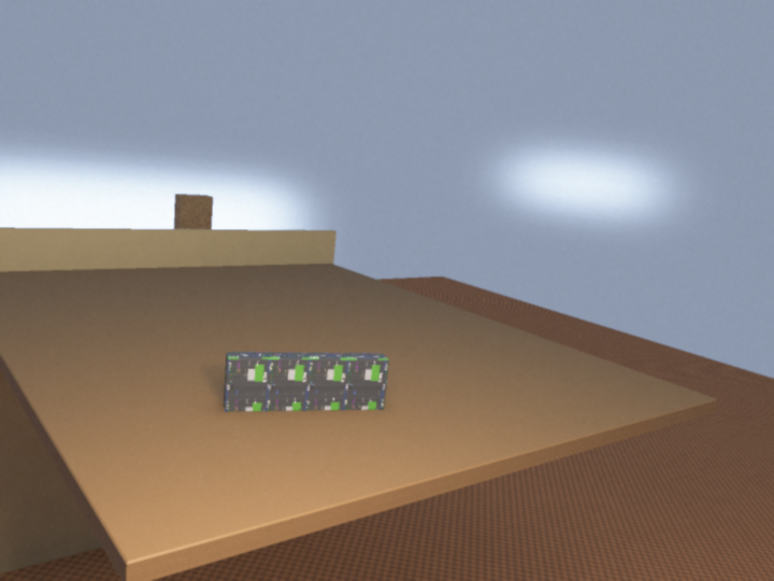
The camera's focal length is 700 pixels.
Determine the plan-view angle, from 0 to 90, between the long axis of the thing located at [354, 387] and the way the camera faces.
73 deg
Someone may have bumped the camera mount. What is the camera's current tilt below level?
12 deg
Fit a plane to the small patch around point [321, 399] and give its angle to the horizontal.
90 deg
